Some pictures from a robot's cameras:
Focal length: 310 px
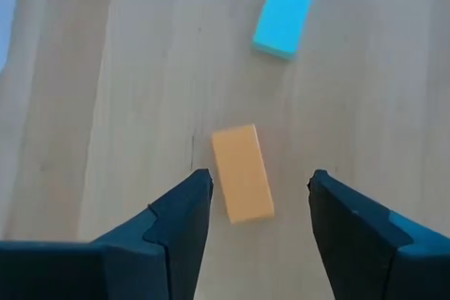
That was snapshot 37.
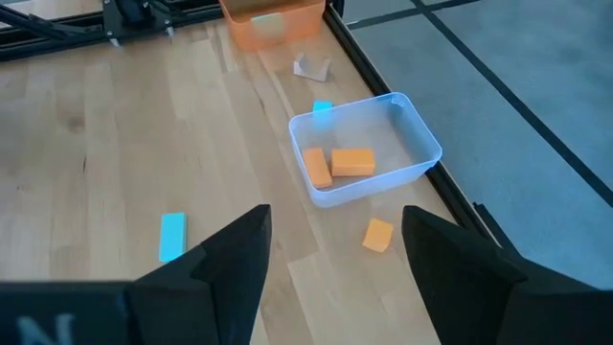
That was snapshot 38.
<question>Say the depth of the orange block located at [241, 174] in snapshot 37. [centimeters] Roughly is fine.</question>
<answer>21 centimetres</answer>
